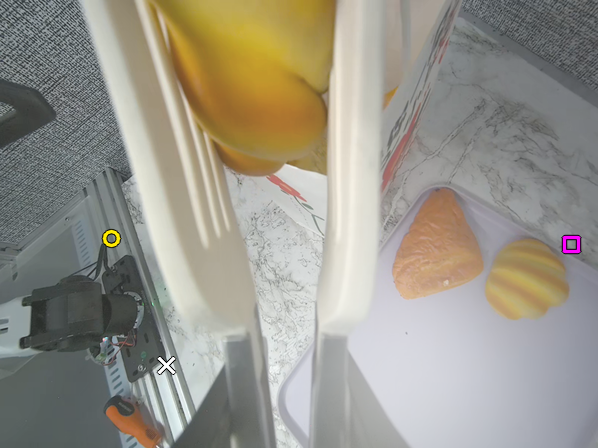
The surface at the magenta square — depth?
31.9 cm
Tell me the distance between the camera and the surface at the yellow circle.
50.6 cm
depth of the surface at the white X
41.4 cm
